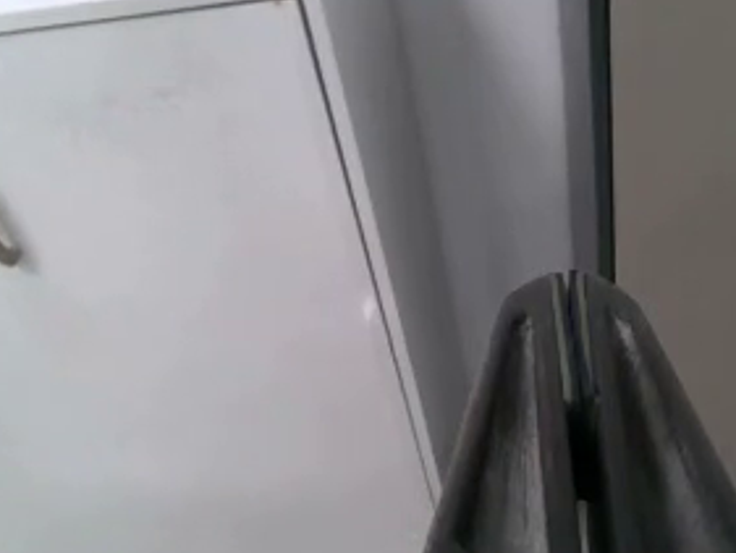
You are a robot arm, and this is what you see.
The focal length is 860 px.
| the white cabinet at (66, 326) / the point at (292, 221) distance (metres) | 0.22 |
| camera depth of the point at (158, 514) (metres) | 0.89 |
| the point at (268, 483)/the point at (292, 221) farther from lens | point at (268, 483) |
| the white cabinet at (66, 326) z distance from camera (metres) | 0.73 |
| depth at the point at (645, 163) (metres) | 0.60 |
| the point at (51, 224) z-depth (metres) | 0.66 |
